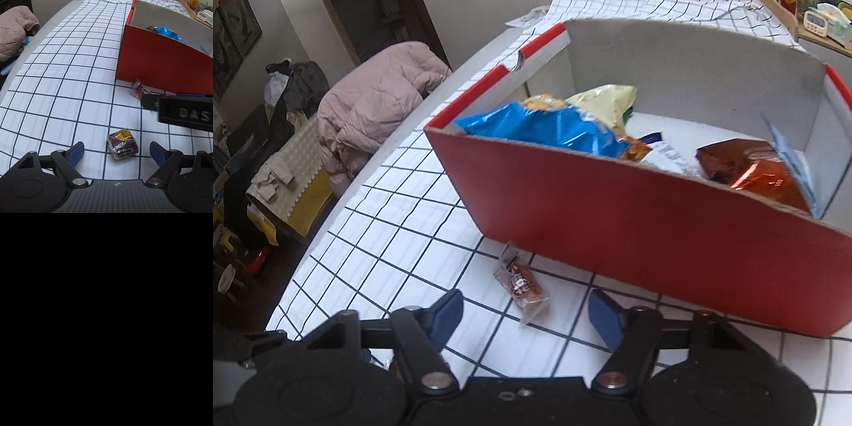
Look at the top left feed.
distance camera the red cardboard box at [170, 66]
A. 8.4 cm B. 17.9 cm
B

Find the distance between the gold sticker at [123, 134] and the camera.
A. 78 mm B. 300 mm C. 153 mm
C

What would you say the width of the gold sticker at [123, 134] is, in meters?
0.018 m

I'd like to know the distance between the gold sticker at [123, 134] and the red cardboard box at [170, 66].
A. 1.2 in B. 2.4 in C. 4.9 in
C

